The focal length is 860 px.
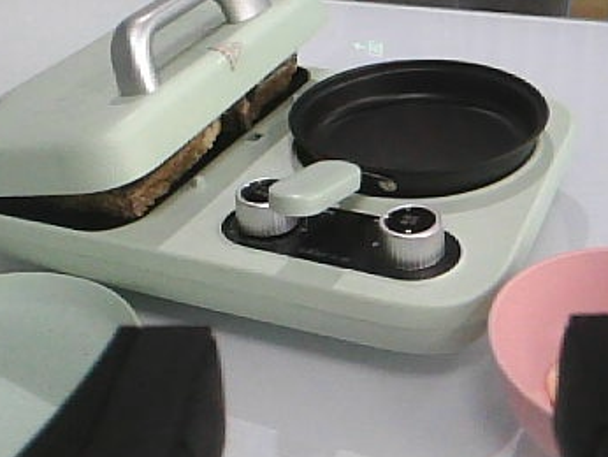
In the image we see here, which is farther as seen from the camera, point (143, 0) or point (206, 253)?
point (143, 0)

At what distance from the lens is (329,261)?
441 mm

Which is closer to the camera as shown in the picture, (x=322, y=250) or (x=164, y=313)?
(x=322, y=250)

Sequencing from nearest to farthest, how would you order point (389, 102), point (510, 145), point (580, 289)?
point (580, 289) < point (510, 145) < point (389, 102)

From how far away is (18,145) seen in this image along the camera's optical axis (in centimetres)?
48.2

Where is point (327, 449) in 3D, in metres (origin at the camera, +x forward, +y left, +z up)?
(0.417, -0.012, -0.102)

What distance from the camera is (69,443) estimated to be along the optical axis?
86mm

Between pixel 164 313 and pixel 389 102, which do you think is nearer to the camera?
pixel 164 313

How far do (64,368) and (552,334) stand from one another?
0.835 ft

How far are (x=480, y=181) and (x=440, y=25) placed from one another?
44.5 centimetres

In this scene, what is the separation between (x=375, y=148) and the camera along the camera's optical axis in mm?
544

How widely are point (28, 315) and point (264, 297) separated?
0.155 m

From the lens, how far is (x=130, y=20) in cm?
47.9

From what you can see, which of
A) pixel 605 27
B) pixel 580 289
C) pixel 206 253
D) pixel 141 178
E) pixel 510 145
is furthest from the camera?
pixel 605 27

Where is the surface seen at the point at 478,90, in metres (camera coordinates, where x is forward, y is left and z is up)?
(0.580, -0.120, 0.094)

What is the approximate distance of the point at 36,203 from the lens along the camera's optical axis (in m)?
0.519

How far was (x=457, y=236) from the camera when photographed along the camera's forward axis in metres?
0.448

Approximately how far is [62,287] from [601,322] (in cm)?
44.6

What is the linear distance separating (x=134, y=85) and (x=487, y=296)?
22.1 cm

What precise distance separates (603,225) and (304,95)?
21.2 cm

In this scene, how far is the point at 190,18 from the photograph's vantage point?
1.950ft

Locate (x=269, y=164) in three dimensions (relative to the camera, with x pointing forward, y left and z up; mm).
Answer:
(534, 21, 40)

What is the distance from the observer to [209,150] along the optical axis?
558mm
